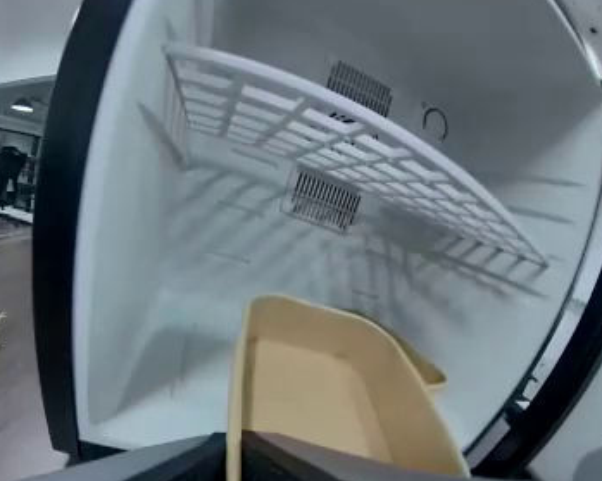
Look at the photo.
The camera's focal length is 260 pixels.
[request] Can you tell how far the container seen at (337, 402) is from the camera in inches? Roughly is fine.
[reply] Approximately 6 inches.
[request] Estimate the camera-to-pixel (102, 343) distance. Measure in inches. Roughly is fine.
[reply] Maybe 4 inches.
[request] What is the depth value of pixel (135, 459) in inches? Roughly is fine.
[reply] 2 inches, roughly.
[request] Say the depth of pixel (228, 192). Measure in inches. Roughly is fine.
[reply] 12 inches or so.
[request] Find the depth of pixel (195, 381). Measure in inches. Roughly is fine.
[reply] Depth: 7 inches.
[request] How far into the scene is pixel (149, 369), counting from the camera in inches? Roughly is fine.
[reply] Estimated at 6 inches.
